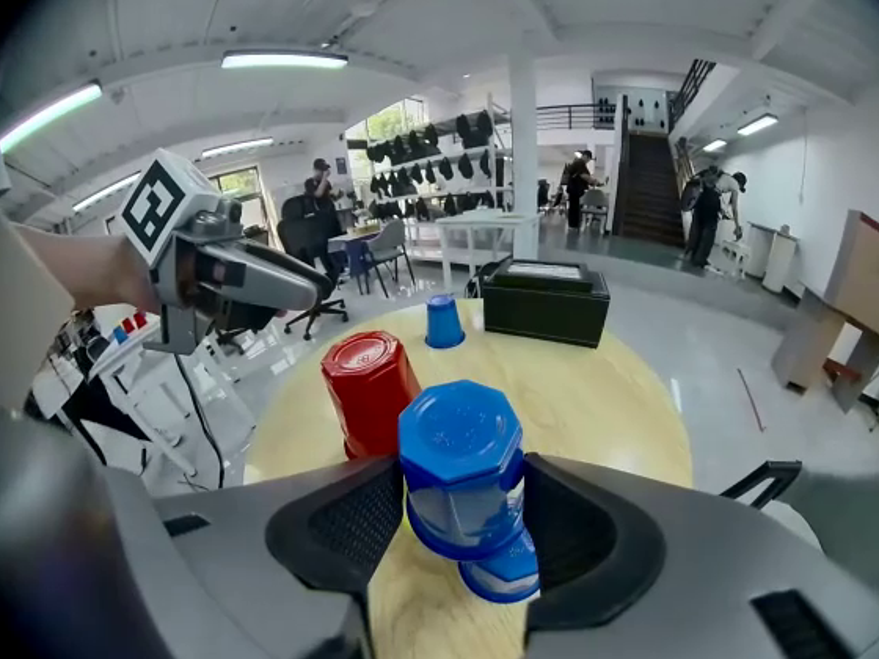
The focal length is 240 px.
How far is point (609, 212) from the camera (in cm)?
335.3
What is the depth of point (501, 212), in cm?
207.9
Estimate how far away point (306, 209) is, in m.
1.496
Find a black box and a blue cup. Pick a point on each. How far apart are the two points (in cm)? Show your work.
Black box: pixel (547, 300), depth ≈ 36.5 cm
Blue cup: pixel (446, 334), depth ≈ 40.1 cm
Gap in the image plane ≈ 17.1 cm
Depth gap = 40.1 − 36.5 = 3.6 cm
Distance = √(gap in the image plane² + depth gap²) = √(17.1² + 3.6²) = 17.5 cm
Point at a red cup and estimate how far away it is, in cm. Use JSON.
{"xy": [369, 375], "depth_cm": 12.2}
